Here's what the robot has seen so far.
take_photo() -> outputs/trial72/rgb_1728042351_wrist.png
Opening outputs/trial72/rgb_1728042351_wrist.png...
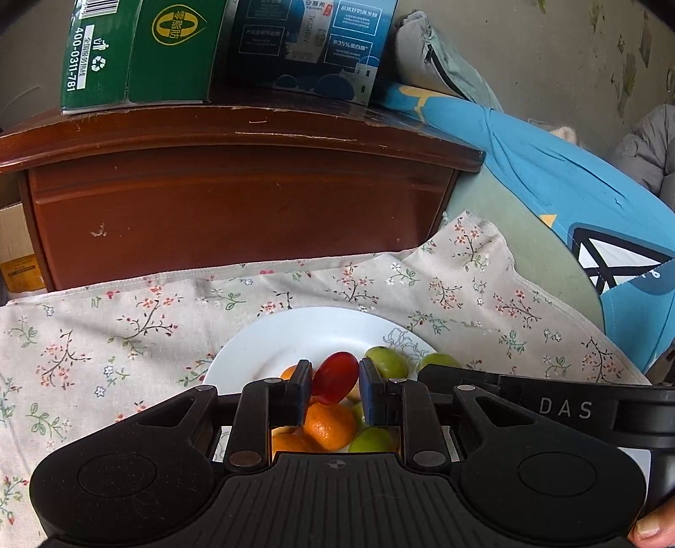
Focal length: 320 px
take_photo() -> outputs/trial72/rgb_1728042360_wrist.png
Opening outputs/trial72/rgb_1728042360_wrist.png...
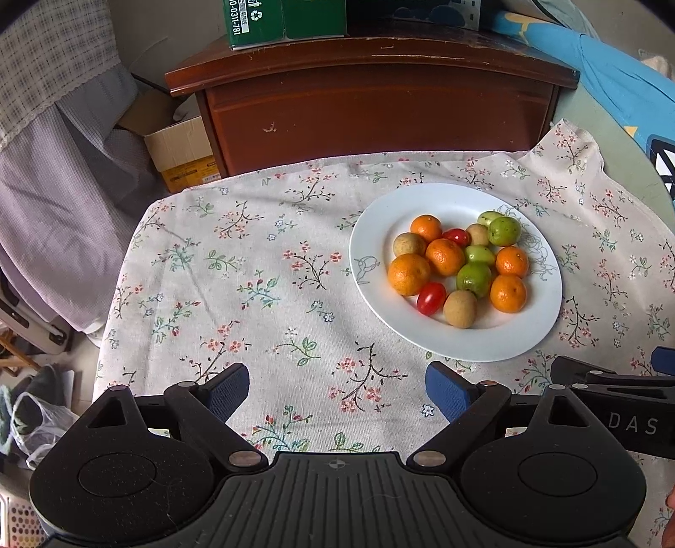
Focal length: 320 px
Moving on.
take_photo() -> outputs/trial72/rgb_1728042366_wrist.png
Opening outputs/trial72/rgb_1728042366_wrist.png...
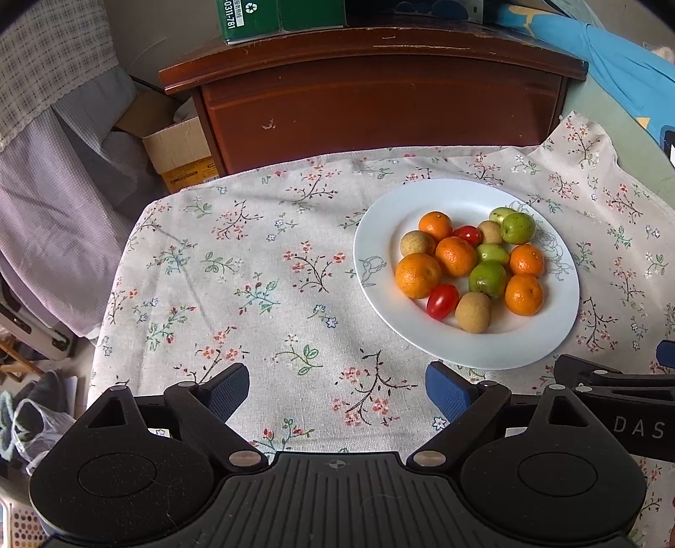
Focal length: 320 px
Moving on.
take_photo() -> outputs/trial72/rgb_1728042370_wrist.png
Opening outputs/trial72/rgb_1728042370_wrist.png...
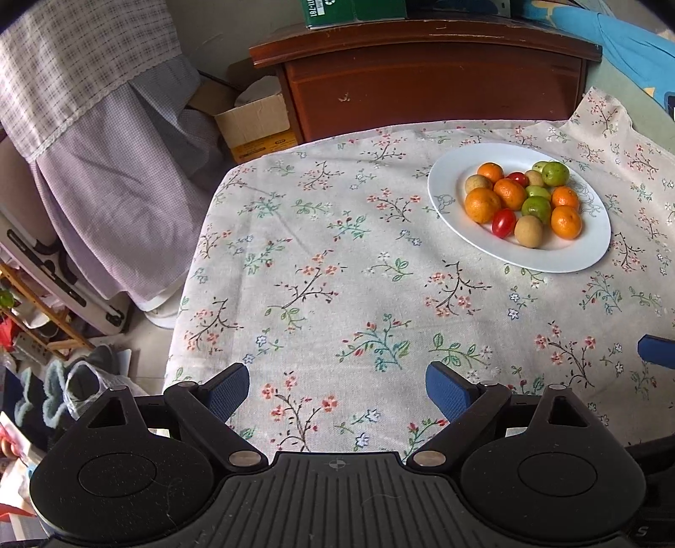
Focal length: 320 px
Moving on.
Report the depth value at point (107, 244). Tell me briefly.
About 448 millimetres.

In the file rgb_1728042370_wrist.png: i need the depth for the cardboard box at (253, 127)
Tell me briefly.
Somewhere near 472 millimetres.

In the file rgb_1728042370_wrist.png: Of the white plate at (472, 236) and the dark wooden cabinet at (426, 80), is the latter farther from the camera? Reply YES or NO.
YES.

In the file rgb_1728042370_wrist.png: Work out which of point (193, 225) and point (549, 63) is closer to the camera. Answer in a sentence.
Point (549, 63) is the nearer one.

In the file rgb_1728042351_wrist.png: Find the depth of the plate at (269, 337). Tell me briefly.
Around 238 millimetres.

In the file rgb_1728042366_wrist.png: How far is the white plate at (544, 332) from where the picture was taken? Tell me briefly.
Roughly 200 millimetres from the viewpoint.

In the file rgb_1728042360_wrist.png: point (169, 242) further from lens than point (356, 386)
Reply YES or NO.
YES.

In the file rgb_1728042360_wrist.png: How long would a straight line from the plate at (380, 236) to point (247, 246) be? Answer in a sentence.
It comes to 131 millimetres.

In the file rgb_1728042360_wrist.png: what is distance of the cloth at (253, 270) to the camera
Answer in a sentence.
The depth is 284 millimetres.

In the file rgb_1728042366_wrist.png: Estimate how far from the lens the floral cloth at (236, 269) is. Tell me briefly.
272 millimetres from the camera.

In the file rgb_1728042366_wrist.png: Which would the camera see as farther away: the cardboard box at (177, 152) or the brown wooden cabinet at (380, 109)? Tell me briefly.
The cardboard box.

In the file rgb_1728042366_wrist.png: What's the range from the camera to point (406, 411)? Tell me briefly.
Somewhere near 190 millimetres.

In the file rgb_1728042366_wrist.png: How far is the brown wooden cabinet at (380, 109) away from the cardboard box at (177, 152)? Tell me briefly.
Estimated: 313 millimetres.

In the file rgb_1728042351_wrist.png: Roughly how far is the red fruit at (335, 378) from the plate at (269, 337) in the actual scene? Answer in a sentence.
My estimate is 107 millimetres.

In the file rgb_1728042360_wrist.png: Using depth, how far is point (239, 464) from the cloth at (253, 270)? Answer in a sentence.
That's roughly 240 millimetres.

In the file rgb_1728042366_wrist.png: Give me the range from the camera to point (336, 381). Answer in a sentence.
The depth is 207 millimetres.

